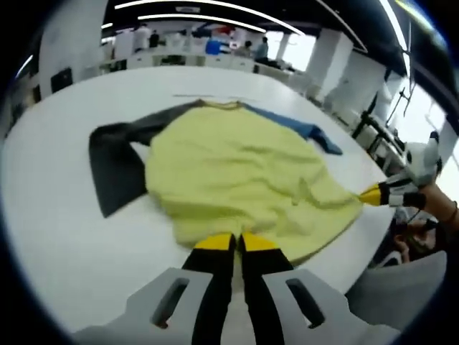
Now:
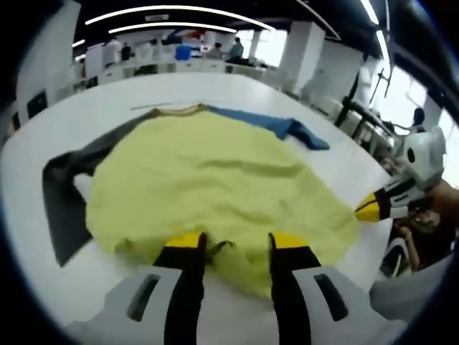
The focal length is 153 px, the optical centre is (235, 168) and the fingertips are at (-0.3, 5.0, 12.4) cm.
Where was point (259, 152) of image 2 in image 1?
[287, 147]
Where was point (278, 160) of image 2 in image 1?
[301, 155]
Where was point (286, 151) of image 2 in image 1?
[307, 149]
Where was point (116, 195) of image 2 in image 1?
[174, 163]
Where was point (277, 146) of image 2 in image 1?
[301, 144]
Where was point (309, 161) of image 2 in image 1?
[325, 162]
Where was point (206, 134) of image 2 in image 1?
[246, 128]
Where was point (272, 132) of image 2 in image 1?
[297, 133]
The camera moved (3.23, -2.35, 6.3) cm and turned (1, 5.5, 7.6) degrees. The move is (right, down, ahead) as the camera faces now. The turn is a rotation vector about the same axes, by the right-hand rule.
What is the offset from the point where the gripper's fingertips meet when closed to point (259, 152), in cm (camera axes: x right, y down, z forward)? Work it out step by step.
Same point in image 1: (287, 147)
Lens distortion: small
Corrected for the turn = (287, 147) rotated by (-1, -5.5, -7.6) degrees = (268, 145)
Shift in x = 268 − 259 = 9 px, too small to triangulate
Estimated depth ≈ 25.5 cm
Right of the camera ≈ 4.2 cm
Down from the camera ≈ -2.7 cm
Offset = (right, down, depth) − fingertips = (4.2, -2.7, 25.5) − (-0.3, 5.0, 12.4) = (4.5, -7.7, 13.1) cm
If I closed now, would that point be between the fingertips? no
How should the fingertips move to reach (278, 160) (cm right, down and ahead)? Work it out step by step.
Same point in image 1: (301, 155)
Lens distortion: small
Corrected for the turn = (301, 155) rotated by (-1, -5.5, -7.6) degrees = (282, 151)
Shift in y = 151 − 160 = -9 px, too small to triangulate
Estimated depth ≈ 23.9 cm
Right of the camera ≈ 7.0 cm
Down from the camera ≈ -1.3 cm
Offset = (right, down, depth) − fingertips = (7.0, -1.3, 23.9) − (-0.3, 5.0, 12.4) = (7.3, -6.3, 11.5) cm
If I closed now, would that point be between the fingertips? no
